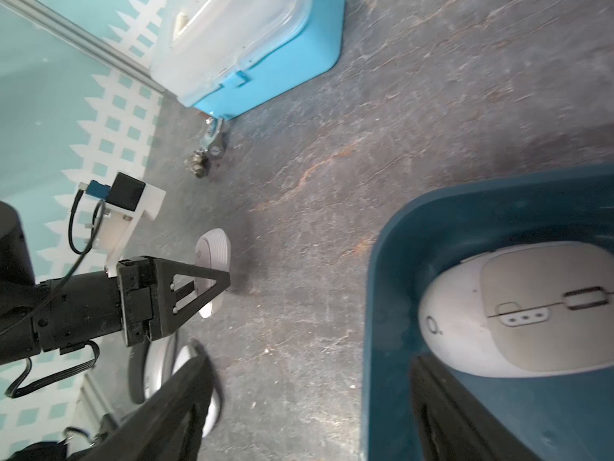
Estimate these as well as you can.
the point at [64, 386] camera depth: 25.6 inches
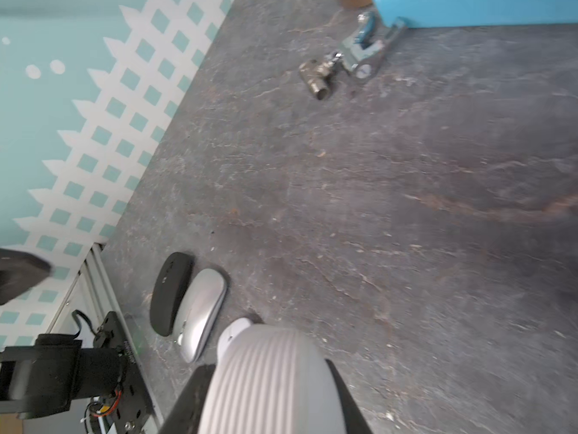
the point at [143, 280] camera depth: 18.3 inches
